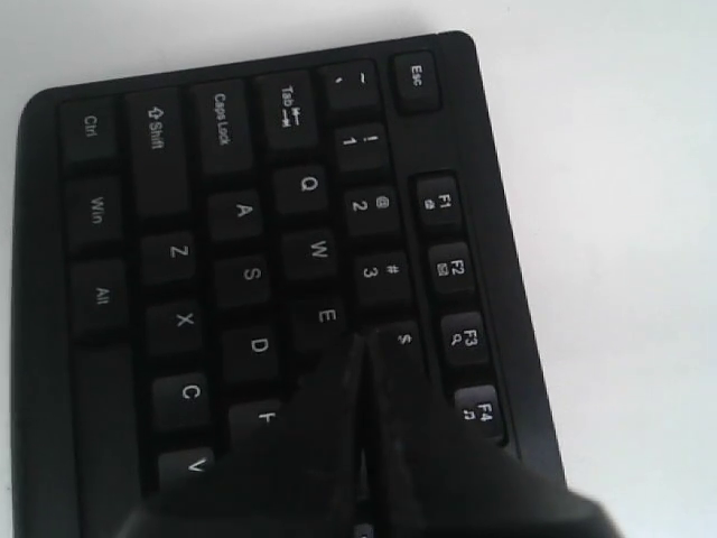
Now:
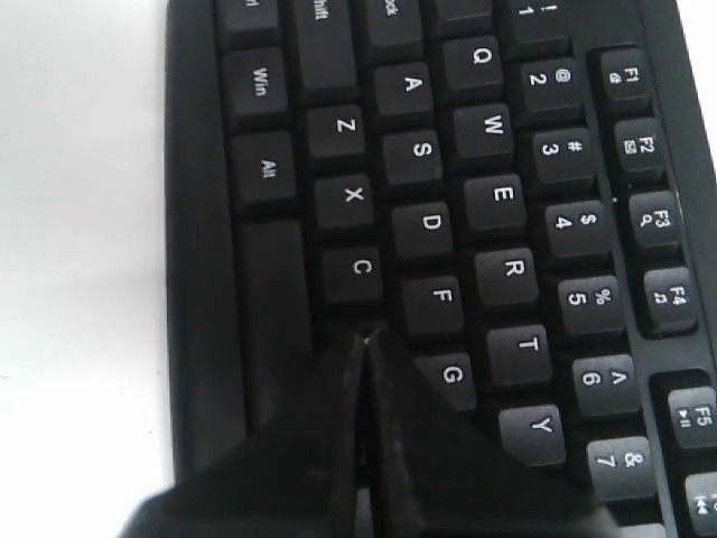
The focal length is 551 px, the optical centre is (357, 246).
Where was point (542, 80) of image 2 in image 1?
[364, 206]
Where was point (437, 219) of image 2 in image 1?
[263, 342]
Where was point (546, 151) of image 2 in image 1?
[365, 275]
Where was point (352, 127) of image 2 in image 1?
[185, 252]
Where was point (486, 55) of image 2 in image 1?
[313, 183]
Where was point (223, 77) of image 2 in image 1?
[64, 204]
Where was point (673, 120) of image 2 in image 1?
[485, 241]
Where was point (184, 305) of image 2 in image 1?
[21, 429]
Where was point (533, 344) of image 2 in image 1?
hidden
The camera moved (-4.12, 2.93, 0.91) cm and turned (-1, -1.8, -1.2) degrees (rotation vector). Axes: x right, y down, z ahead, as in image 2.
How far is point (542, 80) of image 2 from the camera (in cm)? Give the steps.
In image 1: (364, 206)
Lens distortion: small
With the camera's turn undone = (364, 206) rotated by (1, 1.8, 1.2) degrees = (382, 197)
Shift in x = 382 − 542 = -160 px
Pixels from centre = 382 − 357 = 25 px
Depth = (focal length × move right − pixels from centre × move ahead) ÷ shift = (551 × (-4.12) − 25 × 0.91) ÷ (-160) = (-2270.12 − 22.75) ÷ (-160) = -2292.87 ÷ (-160) = 14.3 cm
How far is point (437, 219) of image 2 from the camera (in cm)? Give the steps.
In image 1: (263, 342)
Lens distortion: small
With the camera's turn undone = (263, 342) rotated by (1, 1.8, 1.2) degrees = (279, 330)
Shift in x = 279 − 437 = -158 px
Pixels from centre = 279 − 357 = -78 px
Depth = (focal length × move right − pixels from centre × move ahead) ÷ shift = (551 × (-4.12) − (-78) × 0.91) ÷ (-158) = (-2270.12 − (-70.98)) ÷ (-158) = -2199.14 ÷ (-158) = 13.9 cm
